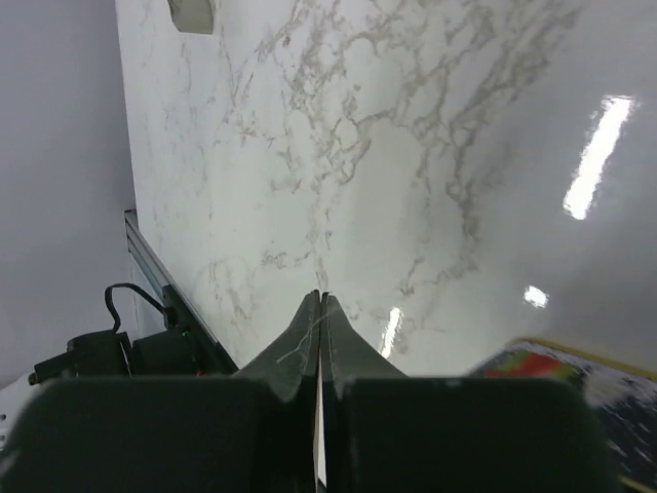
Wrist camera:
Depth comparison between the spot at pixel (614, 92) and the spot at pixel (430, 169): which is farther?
spot at pixel (430, 169)
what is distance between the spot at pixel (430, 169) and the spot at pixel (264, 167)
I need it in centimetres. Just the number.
14.2
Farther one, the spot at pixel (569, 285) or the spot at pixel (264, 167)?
spot at pixel (264, 167)
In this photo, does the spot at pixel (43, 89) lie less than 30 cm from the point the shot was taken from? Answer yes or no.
No
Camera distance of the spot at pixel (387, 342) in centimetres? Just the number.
21.3
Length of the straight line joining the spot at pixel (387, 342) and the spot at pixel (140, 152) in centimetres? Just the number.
45.3
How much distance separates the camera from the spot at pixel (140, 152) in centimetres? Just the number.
52.5
